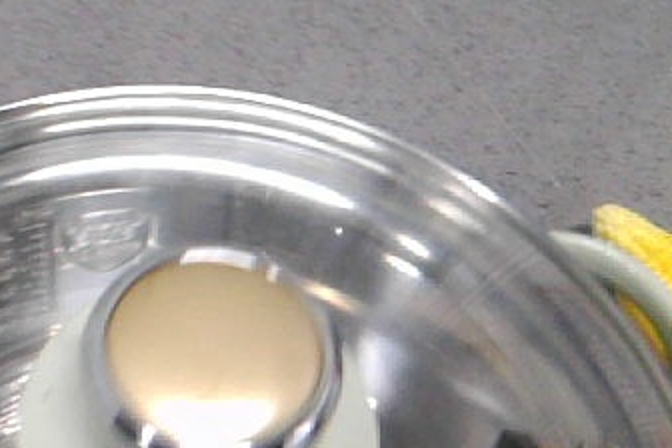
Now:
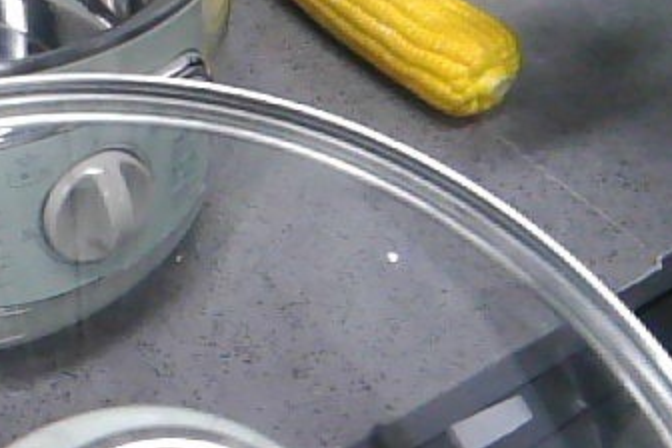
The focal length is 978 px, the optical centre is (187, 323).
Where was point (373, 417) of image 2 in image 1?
out of view
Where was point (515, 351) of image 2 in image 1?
out of view
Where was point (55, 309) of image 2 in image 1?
out of view
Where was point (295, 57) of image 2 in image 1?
hidden
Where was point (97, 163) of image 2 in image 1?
out of view
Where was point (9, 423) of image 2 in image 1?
out of view
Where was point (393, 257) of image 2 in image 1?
out of view
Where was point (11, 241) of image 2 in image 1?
out of view
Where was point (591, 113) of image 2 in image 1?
out of view
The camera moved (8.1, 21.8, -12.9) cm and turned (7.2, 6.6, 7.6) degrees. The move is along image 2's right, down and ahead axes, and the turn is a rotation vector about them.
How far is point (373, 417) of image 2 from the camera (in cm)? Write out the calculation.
Same point in image 1: out of view, so can't triangulate
Depth by eye ≈ 37.6 cm
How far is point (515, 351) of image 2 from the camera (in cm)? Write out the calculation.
Same point in image 1: out of view, so can't triangulate
Depth by eye ≈ 41.1 cm
